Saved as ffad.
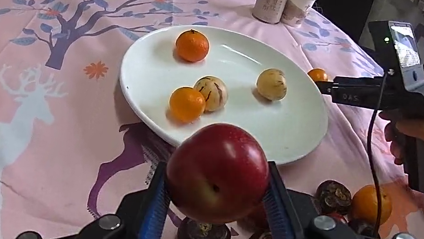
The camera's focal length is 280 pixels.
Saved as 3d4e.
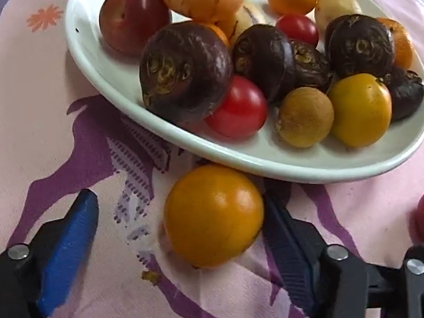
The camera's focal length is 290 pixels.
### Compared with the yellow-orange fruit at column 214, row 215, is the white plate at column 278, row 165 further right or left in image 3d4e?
Right.

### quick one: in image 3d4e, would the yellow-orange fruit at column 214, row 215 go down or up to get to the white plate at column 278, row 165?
Up.

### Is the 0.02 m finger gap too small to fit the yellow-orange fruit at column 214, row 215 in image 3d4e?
Yes.

